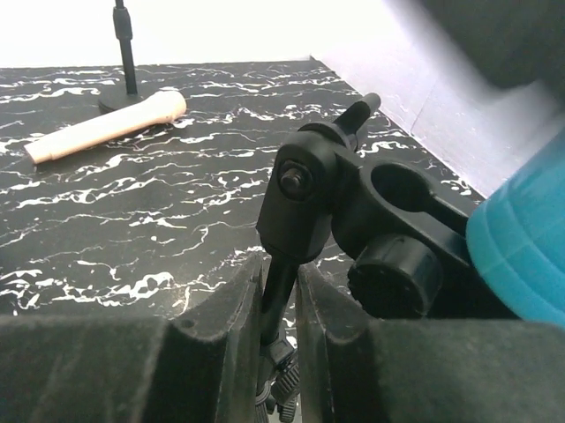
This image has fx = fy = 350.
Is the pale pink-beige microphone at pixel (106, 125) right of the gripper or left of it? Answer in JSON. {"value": "left"}
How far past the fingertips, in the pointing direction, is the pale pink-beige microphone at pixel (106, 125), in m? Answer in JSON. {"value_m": 0.334}
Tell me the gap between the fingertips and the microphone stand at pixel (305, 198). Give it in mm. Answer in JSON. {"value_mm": 50}
